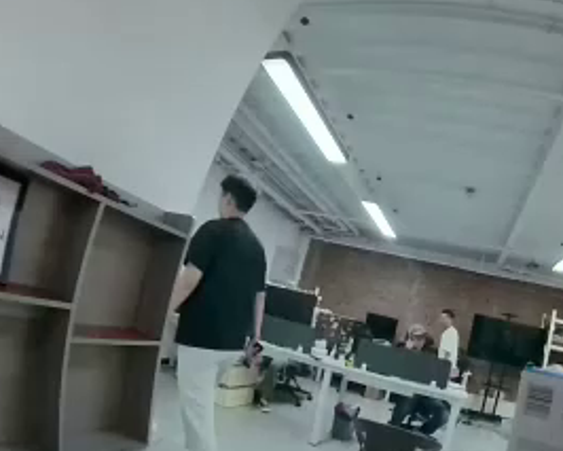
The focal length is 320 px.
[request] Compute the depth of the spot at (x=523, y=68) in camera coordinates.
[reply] 1.58 metres
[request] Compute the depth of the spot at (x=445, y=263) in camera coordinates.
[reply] 4.19 metres
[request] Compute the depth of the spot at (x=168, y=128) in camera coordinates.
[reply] 0.95 metres
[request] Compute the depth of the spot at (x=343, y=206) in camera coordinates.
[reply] 4.92 metres
